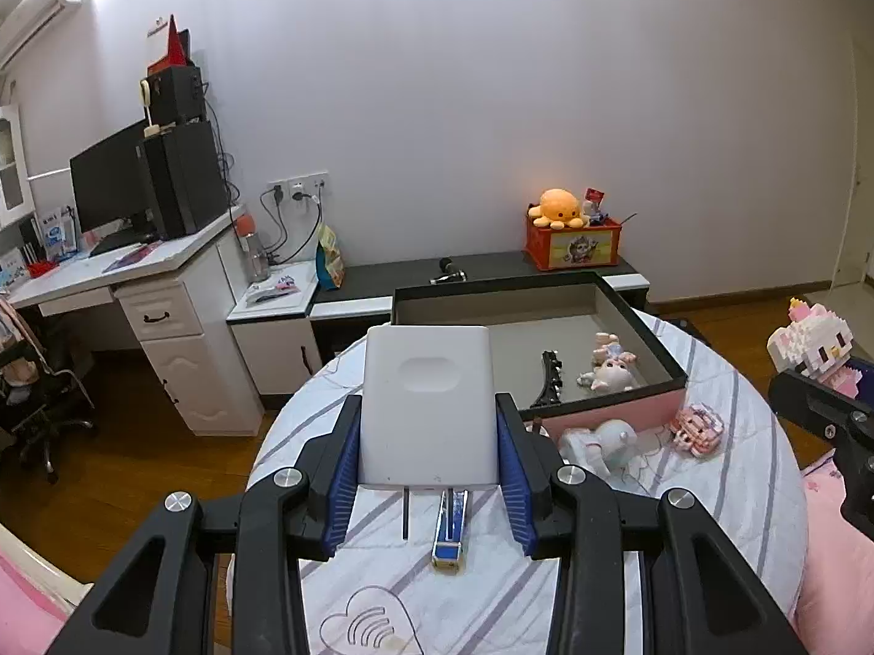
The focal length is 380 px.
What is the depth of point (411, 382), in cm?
10.7
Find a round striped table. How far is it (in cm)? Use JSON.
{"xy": [495, 609], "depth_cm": 19.1}
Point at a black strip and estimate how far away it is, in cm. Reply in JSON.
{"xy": [551, 376], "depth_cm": 37.4}
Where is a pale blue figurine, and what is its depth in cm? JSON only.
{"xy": [606, 444], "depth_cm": 26.4}
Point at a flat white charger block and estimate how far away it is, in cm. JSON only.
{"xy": [428, 407], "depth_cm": 10.4}
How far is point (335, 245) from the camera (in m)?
1.335
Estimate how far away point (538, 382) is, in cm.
38.6
